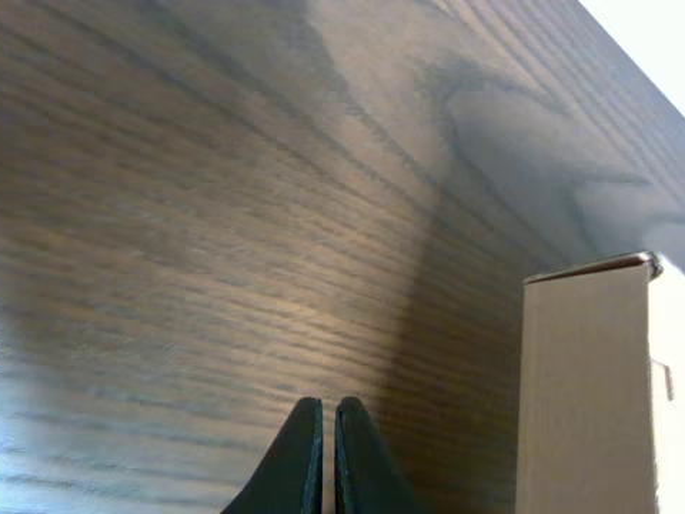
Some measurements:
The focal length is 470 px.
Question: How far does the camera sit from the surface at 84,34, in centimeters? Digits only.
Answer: 13.7

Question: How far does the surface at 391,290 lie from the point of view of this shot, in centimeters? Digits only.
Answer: 20.9

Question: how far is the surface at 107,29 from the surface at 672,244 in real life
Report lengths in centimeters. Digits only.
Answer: 39.6

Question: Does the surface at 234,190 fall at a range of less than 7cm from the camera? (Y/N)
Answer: N

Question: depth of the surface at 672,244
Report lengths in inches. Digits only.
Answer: 14.1

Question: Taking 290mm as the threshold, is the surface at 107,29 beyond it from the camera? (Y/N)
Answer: N

